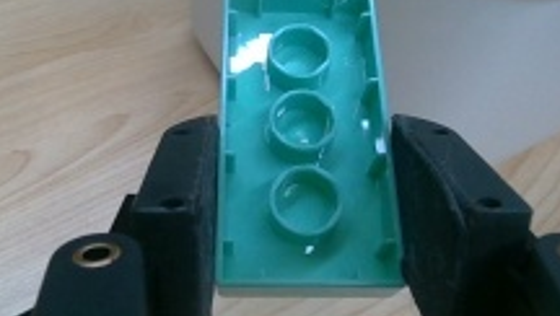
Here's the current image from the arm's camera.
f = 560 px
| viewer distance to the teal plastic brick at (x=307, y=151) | 98 mm |
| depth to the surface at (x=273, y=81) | 112 mm |
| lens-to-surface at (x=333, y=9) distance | 125 mm |
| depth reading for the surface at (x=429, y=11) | 159 mm |
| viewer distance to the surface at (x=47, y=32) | 303 mm |
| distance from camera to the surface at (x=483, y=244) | 75 mm |
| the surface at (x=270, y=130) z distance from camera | 98 mm |
